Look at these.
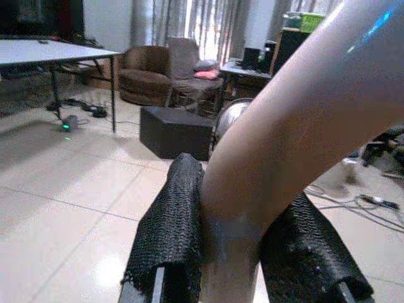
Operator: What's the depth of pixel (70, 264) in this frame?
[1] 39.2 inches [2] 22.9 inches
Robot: 1
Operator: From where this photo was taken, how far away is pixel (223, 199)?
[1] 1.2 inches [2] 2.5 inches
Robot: 2
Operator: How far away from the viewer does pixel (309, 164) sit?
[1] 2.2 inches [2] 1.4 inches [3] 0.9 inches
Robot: 1
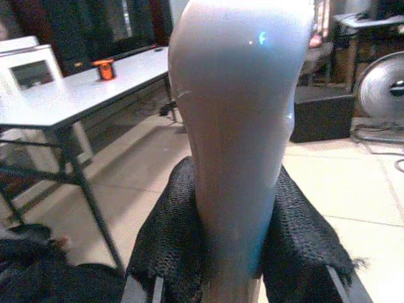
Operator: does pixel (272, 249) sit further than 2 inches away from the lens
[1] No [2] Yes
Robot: 2
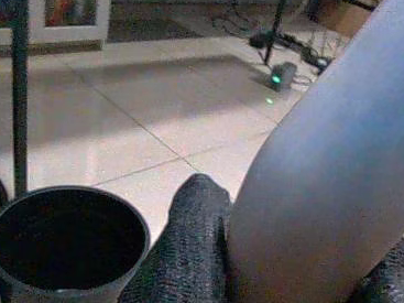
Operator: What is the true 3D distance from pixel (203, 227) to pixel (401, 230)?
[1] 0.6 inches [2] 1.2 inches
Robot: 2
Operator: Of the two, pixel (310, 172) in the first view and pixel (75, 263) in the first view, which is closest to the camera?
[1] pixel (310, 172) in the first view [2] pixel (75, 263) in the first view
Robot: 1
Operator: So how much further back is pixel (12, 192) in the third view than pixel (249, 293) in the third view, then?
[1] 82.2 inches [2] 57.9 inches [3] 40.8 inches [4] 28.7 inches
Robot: 3
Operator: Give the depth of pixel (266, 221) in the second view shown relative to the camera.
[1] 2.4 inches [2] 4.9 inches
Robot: 1
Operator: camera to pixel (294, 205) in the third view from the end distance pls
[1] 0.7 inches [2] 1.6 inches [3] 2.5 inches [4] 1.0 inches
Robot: 3
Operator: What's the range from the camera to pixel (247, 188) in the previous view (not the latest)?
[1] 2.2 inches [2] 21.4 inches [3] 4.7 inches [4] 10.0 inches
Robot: 1
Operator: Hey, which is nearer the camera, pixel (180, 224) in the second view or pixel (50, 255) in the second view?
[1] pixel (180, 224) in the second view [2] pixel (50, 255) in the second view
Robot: 1
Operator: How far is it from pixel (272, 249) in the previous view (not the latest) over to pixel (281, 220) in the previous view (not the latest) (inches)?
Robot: 0.3 inches
